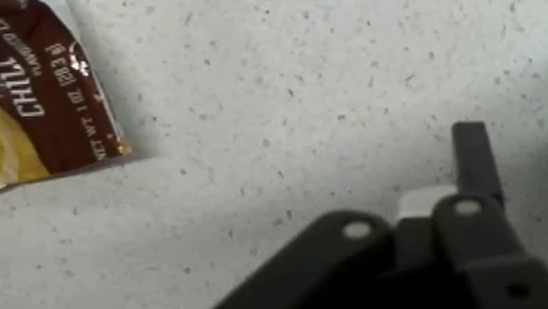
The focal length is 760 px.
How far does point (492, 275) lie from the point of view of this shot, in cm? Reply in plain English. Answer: Point (492, 275) sits 9.9 centimeters from the camera.
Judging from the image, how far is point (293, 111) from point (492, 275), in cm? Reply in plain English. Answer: Point (293, 111) and point (492, 275) sit about 18.6 centimeters from each other.
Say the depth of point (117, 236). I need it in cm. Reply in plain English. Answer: Along the camera's viewing axis, point (117, 236) is 31.7 centimeters out.
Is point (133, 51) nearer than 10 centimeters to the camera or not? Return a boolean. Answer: false
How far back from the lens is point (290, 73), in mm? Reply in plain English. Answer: Point (290, 73) is at a depth of 277 millimeters.
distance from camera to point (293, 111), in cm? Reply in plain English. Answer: The z-distance from the camera to point (293, 111) is 28.2 centimeters.
